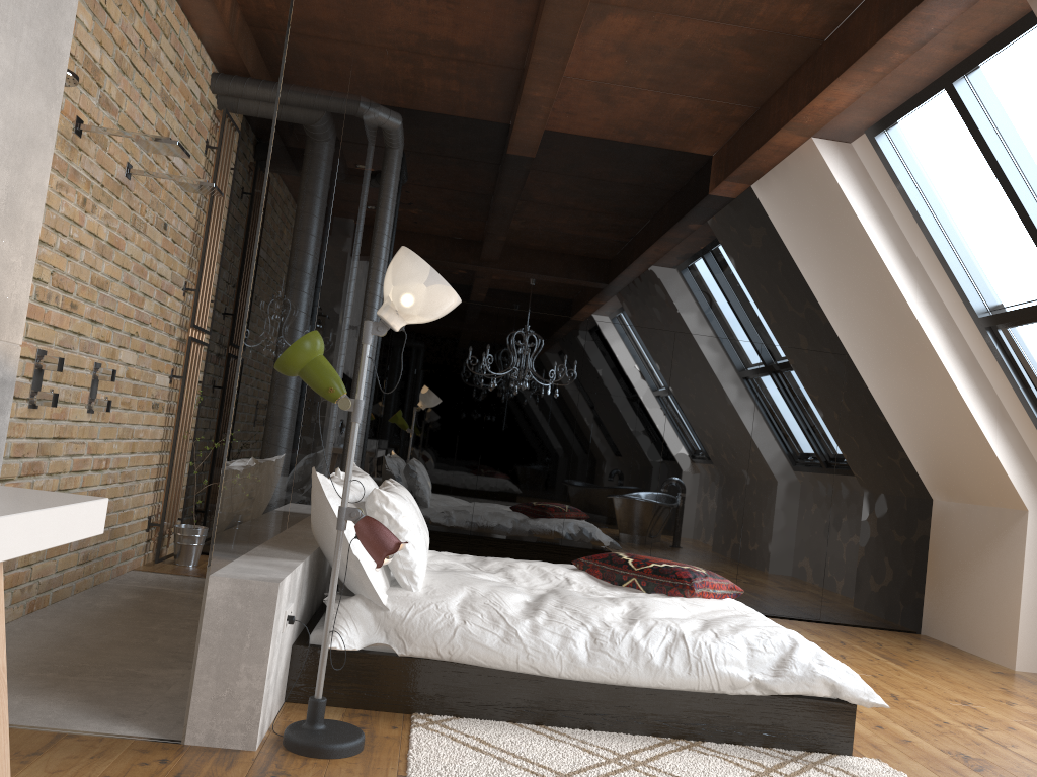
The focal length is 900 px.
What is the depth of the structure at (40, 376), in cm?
373.0
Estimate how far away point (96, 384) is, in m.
4.30
